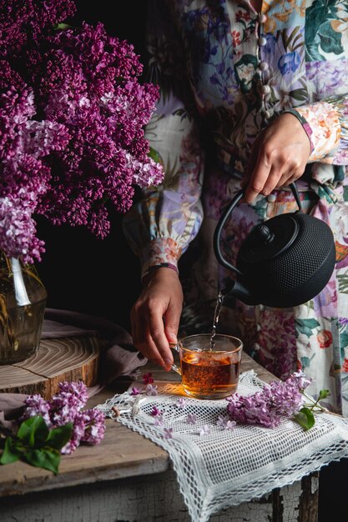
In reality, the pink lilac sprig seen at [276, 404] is 0.2 feet wide.
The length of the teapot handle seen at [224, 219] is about 0.5 feet.
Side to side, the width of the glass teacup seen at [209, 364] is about 0.3 feet.
